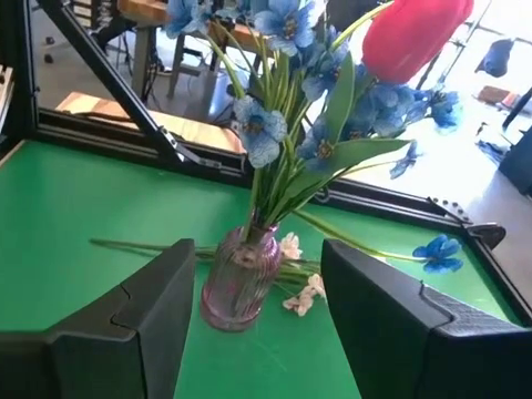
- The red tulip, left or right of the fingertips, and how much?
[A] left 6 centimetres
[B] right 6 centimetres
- B
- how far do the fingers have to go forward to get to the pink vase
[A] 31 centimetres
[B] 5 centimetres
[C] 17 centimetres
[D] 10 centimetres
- C
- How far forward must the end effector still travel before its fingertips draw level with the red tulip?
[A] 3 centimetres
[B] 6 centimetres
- B
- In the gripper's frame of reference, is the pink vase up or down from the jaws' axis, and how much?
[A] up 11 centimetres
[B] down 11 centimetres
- B
